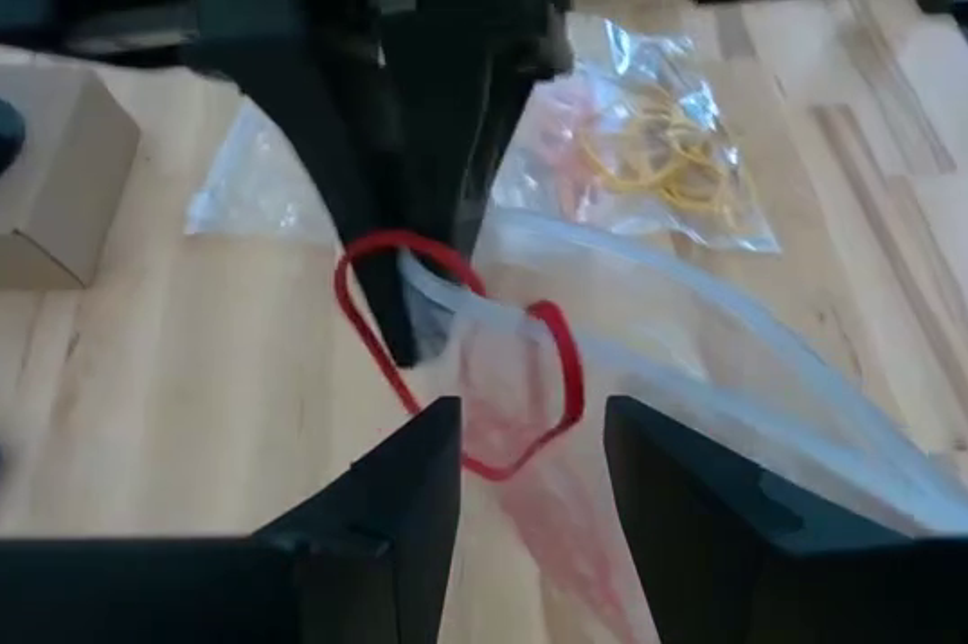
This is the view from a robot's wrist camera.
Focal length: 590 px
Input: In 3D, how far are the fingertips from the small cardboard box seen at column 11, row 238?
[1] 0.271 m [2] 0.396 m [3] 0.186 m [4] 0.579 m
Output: [1] 0.271 m
